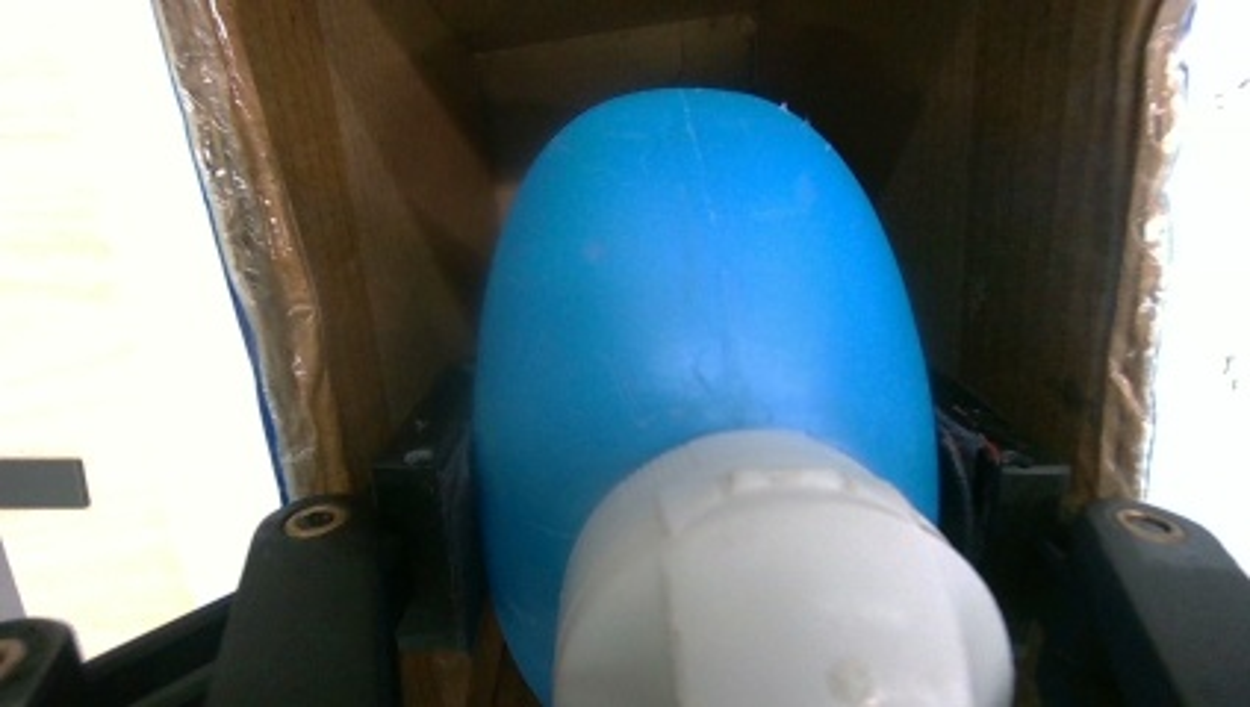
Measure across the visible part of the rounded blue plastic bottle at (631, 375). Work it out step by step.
Actual size ≈ 5.8 cm
Endpoints: (474, 452), (888, 252)
Apparent size = √((888 − 474)² + (452 − 252)²) = 460 px
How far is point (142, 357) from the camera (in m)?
0.240
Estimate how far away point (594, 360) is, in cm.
7.2
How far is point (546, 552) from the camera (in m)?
0.075
